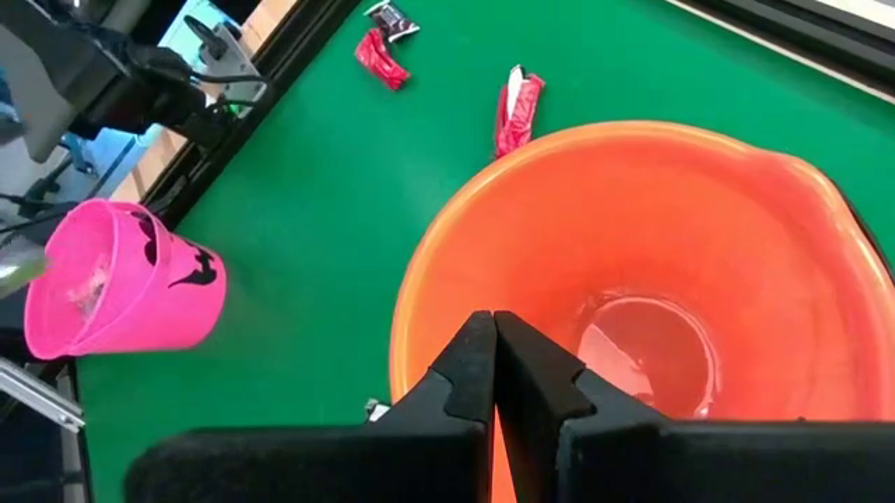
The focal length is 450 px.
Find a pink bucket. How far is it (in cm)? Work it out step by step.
Pixel: (160, 301)
Edges: (117, 202), (129, 351)
Apparent size = sqrt((129 - 117)^2 + (351 - 202)^2) = 149 px
Actual size: about 13.6 cm
Distance = focal length * actual size / apparent size = 450 * 13.6 / 149 = 41.1 cm
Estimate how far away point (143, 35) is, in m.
0.691
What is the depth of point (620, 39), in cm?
33.2
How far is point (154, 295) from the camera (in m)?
0.395
